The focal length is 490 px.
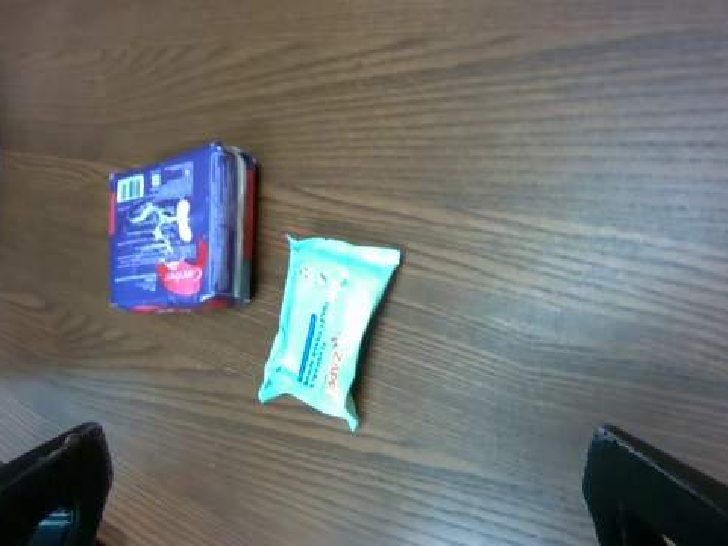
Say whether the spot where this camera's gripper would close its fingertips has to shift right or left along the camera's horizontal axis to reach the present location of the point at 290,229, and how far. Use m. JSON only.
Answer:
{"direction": "left", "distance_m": 0.056}

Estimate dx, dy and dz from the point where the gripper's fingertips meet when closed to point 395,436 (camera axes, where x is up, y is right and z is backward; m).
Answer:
(-0.080, 0.026, -0.251)

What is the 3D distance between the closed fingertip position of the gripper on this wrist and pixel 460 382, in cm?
24.7

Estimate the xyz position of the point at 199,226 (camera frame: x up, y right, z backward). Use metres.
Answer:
(0.034, -0.123, -0.362)

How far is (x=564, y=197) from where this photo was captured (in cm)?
31.0

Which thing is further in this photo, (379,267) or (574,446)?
(379,267)

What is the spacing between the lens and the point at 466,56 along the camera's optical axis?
13.51 inches

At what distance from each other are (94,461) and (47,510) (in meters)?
0.015

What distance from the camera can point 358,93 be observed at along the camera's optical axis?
14.86 inches

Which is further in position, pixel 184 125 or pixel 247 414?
pixel 184 125

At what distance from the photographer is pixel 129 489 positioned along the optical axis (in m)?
0.454

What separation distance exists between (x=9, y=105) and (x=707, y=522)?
0.757m

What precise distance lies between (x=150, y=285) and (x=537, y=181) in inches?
11.59

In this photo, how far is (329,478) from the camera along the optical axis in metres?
0.365

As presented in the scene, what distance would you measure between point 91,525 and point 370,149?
0.318m

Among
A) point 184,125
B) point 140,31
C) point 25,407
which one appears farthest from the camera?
point 25,407

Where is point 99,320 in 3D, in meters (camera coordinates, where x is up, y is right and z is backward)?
(-0.049, -0.270, -0.489)

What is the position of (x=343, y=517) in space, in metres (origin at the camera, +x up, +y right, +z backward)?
(-0.179, -0.015, -0.358)

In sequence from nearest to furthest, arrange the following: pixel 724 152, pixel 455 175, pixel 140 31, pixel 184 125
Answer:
1. pixel 724 152
2. pixel 455 175
3. pixel 184 125
4. pixel 140 31

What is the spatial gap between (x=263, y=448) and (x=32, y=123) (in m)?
0.482

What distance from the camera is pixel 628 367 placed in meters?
0.288

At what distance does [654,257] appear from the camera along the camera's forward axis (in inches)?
11.29

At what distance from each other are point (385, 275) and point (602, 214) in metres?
0.139

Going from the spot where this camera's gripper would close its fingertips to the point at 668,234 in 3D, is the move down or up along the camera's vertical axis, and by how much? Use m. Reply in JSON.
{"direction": "up", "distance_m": 0.056}

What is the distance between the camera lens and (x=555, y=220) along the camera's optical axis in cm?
31.1

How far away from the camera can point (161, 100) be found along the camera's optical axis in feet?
1.551

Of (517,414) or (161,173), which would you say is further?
(161,173)
